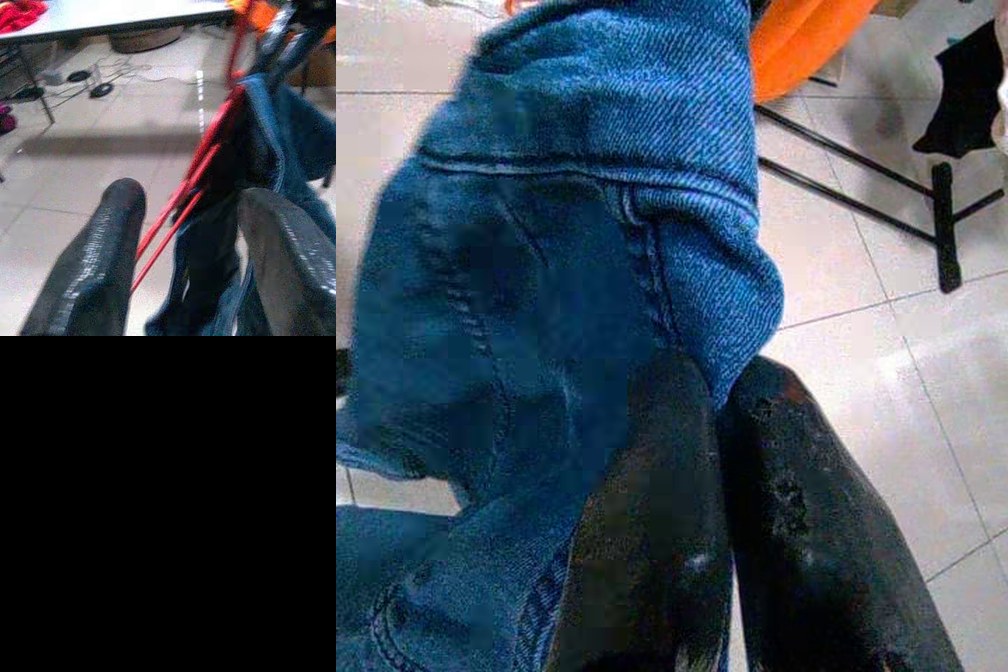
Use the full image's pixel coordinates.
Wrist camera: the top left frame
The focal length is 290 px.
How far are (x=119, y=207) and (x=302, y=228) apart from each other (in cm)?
4.6

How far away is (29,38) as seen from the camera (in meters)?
0.899

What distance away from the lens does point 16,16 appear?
3.298 feet

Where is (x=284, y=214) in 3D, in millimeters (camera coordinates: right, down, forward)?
(30, 12, 73)

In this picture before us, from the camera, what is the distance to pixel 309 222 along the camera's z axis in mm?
70

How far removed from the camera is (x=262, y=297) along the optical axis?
7.9 cm

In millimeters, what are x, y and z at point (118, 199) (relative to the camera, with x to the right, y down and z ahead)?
(-14, 9, 81)

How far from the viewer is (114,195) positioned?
3.35 inches

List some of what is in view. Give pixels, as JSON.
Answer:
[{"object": "red bars", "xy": [192, 189]}]

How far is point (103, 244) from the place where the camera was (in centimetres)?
6.3

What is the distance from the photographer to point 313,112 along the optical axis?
0.244 metres

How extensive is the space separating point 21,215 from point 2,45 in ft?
2.247

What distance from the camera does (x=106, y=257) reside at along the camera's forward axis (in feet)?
0.201
